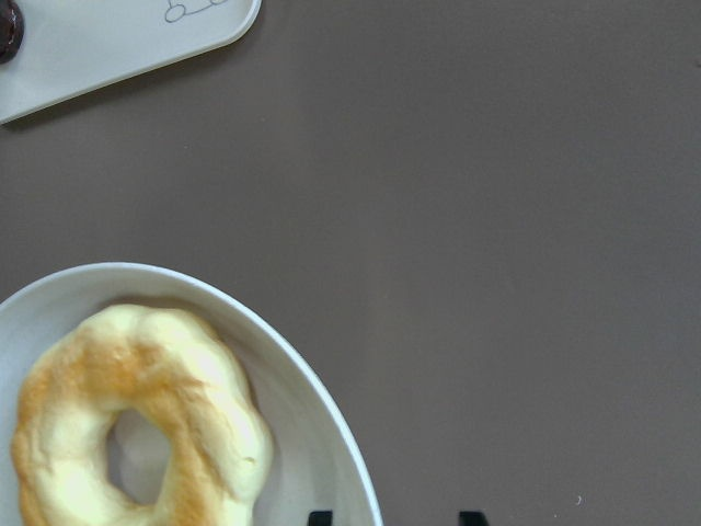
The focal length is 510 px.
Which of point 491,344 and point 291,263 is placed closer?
point 491,344

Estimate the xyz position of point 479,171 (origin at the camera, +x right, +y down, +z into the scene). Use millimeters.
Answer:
(77, -54, 306)

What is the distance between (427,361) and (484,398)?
4.0cm

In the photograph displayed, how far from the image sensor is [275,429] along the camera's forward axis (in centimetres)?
19.3

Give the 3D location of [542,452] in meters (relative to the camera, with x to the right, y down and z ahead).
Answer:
(0.111, 0.111, 0.293)

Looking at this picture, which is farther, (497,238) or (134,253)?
(134,253)

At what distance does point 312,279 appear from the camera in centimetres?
34.6

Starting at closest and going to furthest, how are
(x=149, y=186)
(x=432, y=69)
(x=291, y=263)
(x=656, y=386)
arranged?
(x=656, y=386), (x=432, y=69), (x=291, y=263), (x=149, y=186)

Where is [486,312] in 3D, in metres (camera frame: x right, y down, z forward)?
(0.081, 0.031, 0.305)

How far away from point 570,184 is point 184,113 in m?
0.277

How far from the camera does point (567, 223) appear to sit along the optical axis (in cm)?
28.9

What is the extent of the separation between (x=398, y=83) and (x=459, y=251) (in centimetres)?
11.5

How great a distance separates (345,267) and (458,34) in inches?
6.38

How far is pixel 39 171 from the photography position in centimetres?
43.9

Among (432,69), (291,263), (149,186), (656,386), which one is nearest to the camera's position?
(656,386)

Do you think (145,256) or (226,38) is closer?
(226,38)

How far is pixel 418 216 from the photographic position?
32.0 centimetres

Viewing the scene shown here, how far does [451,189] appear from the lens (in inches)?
12.30

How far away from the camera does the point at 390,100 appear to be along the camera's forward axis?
32.7cm

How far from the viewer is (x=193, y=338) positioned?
6.92 inches

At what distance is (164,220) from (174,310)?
0.754 feet

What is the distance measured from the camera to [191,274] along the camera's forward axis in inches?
15.08

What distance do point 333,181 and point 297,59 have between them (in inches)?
3.54
